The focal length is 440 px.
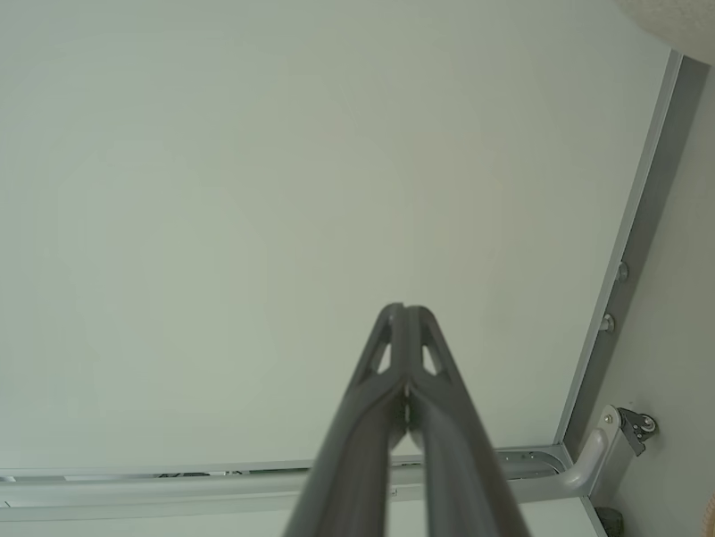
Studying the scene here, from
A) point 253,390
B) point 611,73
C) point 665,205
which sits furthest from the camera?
point 253,390

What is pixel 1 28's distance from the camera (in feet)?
1.746

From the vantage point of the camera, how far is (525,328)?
0.744m

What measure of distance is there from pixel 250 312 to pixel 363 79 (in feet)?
1.298

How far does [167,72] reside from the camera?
56.0 centimetres

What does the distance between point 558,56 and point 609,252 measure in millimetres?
314

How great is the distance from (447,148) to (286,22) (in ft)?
0.836

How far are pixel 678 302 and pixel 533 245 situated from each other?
0.235 meters

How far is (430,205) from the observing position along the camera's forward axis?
0.640 meters

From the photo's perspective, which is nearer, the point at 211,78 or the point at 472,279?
the point at 211,78

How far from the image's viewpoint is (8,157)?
0.601 metres

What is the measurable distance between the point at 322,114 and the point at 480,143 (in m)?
0.218

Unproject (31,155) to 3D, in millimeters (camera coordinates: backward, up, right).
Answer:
(-600, 149, -428)

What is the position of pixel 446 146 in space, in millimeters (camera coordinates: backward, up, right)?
(-601, 168, 124)

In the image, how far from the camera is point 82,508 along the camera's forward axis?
31.94 inches

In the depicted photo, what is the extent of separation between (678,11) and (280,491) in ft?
2.929

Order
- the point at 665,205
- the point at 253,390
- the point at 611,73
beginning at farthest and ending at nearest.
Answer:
the point at 253,390, the point at 665,205, the point at 611,73

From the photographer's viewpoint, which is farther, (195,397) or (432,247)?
(195,397)

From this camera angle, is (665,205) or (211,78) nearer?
(211,78)

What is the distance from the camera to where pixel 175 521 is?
2.594 ft

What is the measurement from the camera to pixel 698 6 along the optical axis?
0.210m

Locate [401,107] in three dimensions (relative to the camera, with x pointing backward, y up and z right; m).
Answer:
(-0.578, 0.211, 0.059)

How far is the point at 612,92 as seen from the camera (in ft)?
1.838
